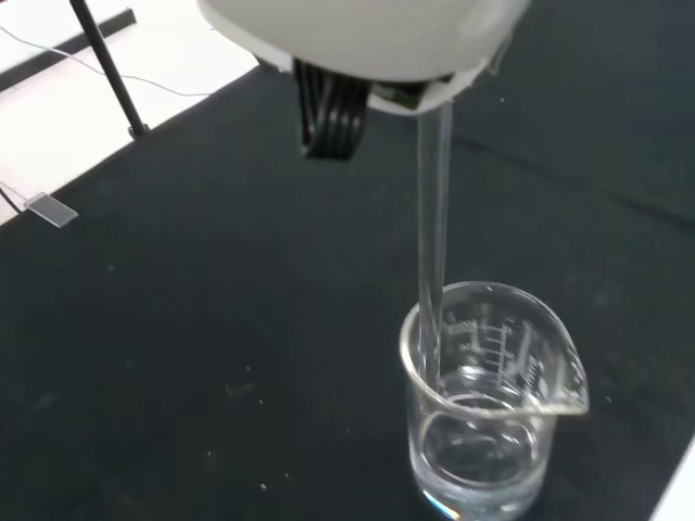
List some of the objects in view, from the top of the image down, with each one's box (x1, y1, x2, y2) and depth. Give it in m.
- black metal rod: [71, 0, 148, 138]; 0.949 m
- black metal rod: [0, 8, 136, 92]; 2.177 m
- clear plastic piece: [24, 192, 78, 228]; 0.517 m
- clear glass beaker: [400, 282, 589, 521]; 0.306 m

